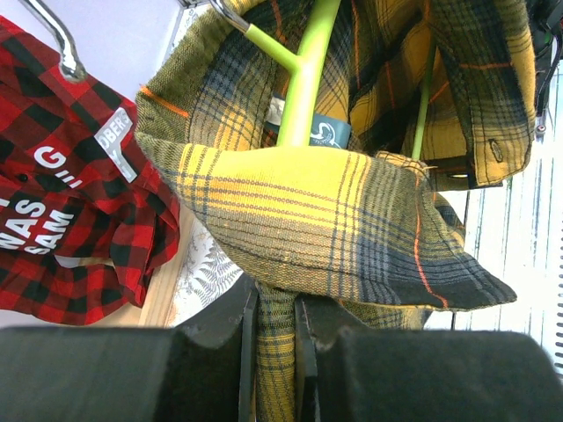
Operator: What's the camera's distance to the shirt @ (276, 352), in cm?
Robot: 9.4 cm
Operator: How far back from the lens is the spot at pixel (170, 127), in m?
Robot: 0.103 m
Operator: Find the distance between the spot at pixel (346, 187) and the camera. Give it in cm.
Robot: 9.4 cm
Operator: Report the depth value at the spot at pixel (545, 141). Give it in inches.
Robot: 17.3 in
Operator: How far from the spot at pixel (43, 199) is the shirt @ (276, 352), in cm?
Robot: 58.1 cm
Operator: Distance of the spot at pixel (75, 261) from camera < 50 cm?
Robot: No
